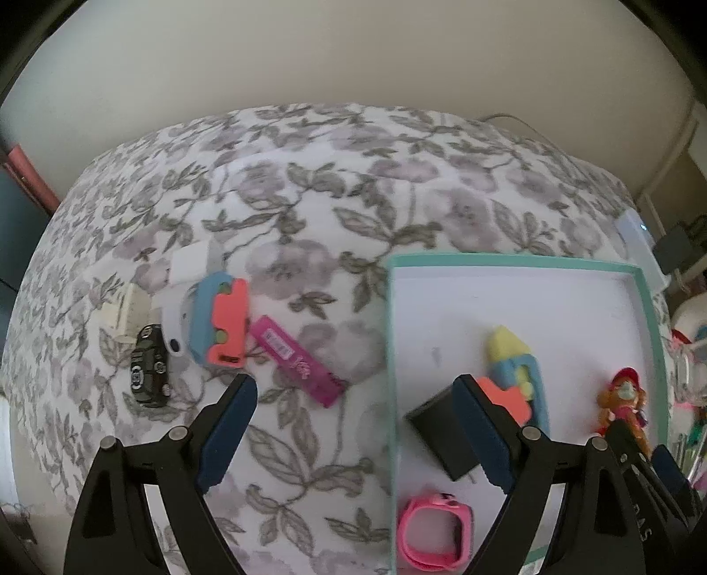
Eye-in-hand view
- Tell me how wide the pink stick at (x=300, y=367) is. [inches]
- I'd estimate 0.9 inches.
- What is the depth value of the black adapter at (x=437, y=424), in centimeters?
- 13.7 centimeters from the camera.
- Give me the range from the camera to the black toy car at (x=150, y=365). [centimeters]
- The depth is 17.0 centimeters.
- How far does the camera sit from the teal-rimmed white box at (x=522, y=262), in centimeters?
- Looks like 18.1 centimeters.
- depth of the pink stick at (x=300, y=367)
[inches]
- It's 6.9 inches away.
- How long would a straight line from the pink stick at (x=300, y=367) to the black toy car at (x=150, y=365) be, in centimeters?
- Roughly 12.7 centimeters in a straight line.
